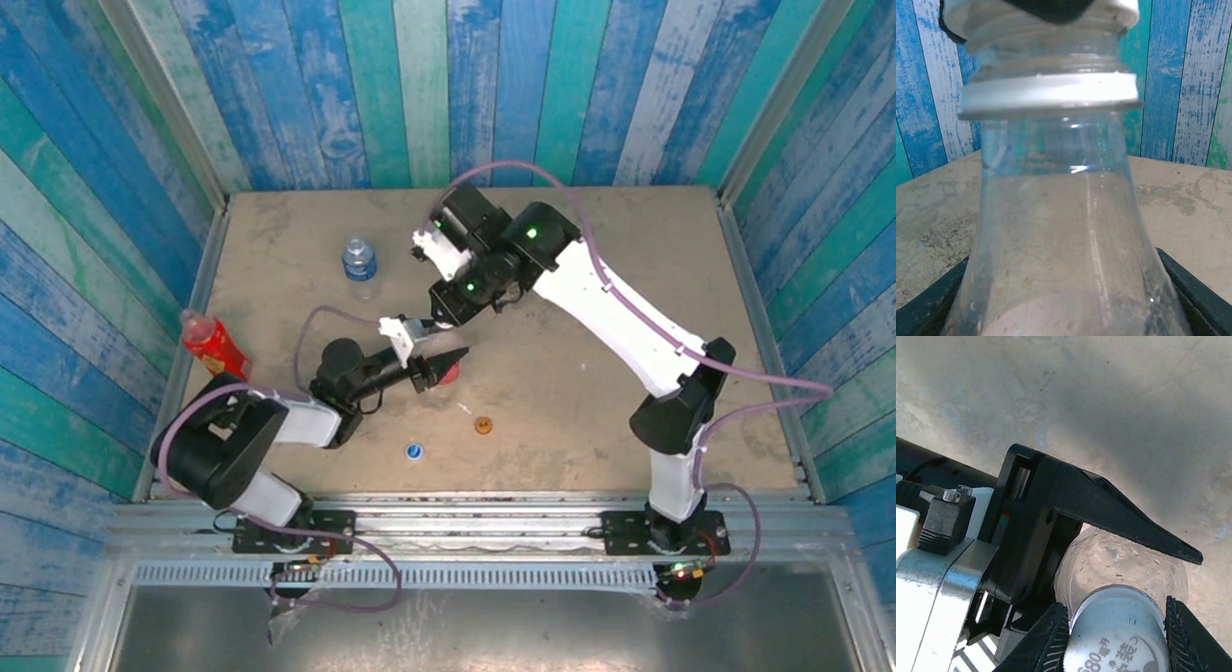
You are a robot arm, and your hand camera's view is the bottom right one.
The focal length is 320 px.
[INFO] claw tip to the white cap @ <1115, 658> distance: 0.014 m
